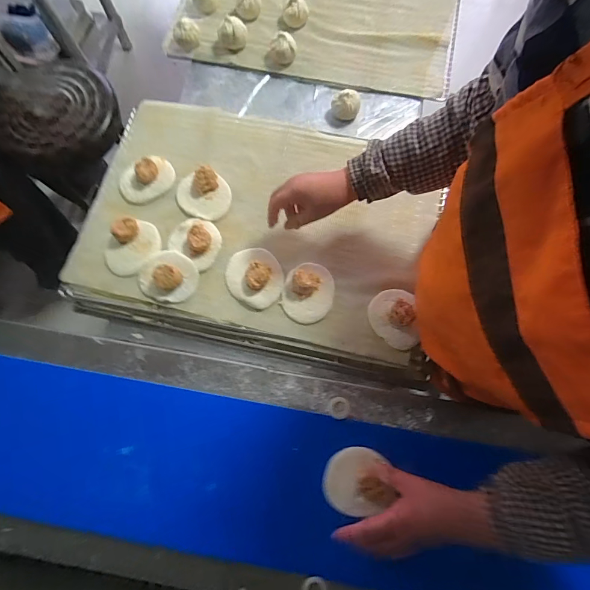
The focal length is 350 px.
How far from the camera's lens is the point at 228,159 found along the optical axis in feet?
2.130

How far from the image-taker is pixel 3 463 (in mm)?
503

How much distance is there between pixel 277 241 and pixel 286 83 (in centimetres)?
36.6

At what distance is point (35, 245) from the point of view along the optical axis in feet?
3.645

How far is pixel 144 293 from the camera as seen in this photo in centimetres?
57.6

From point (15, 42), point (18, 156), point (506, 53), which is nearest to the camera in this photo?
point (506, 53)

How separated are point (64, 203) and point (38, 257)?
0.423 metres

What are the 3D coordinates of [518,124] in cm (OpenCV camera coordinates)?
(14.8, -11.3, 23.3)

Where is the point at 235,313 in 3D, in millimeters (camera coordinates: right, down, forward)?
(-97, 31, 575)

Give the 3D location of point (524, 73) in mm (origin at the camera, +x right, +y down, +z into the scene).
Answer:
(153, -148, 234)

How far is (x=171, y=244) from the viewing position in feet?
1.974

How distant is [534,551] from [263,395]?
0.347 meters

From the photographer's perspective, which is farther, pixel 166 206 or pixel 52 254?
pixel 52 254

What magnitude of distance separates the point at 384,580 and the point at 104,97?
1159 millimetres

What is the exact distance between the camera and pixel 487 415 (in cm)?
50.6

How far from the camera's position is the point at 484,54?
6.984 ft

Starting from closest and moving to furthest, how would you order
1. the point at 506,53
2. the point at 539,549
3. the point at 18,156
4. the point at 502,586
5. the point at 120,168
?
the point at 506,53 < the point at 539,549 < the point at 502,586 < the point at 120,168 < the point at 18,156

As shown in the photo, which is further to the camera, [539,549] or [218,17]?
[218,17]

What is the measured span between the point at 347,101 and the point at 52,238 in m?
1.010

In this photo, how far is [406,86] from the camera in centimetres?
71.5

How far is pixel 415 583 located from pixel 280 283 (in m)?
0.451

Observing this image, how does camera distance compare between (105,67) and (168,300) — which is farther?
(105,67)

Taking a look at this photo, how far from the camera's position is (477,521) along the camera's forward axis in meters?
0.349
